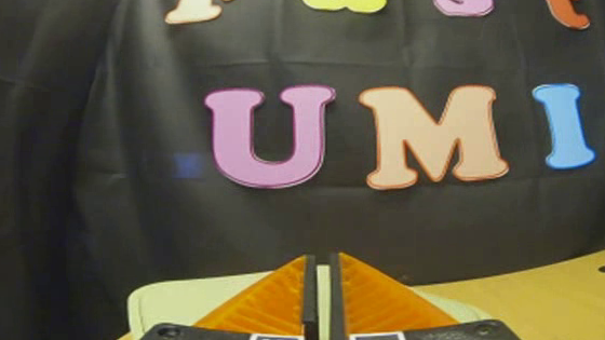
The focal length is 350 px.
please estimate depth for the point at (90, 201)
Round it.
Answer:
Roughly 82 centimetres from the viewpoint.
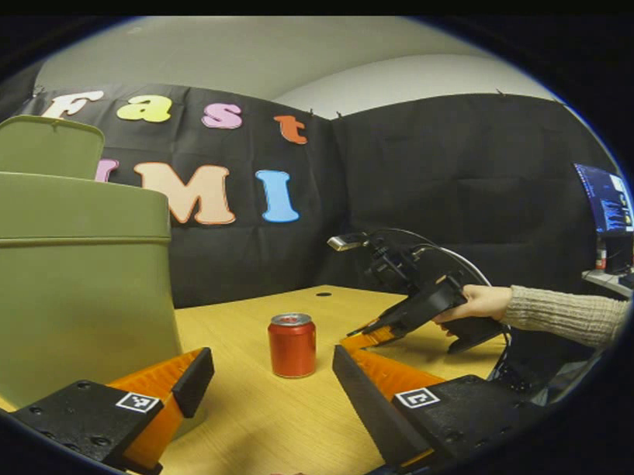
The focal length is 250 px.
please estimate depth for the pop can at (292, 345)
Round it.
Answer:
Roughly 26 centimetres from the viewpoint.
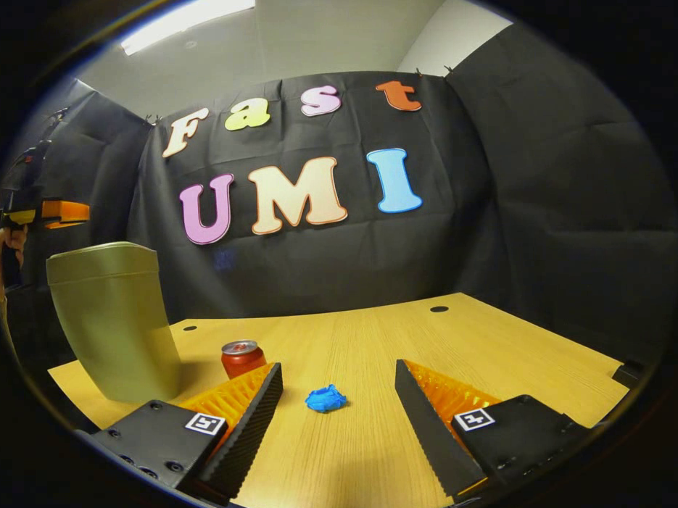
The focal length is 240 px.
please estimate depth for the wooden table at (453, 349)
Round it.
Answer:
Roughly 36 centimetres from the viewpoint.
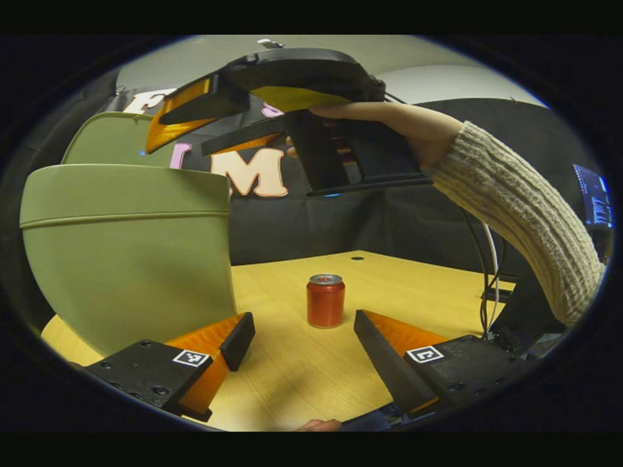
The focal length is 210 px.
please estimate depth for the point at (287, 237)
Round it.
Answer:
Roughly 89 centimetres from the viewpoint.
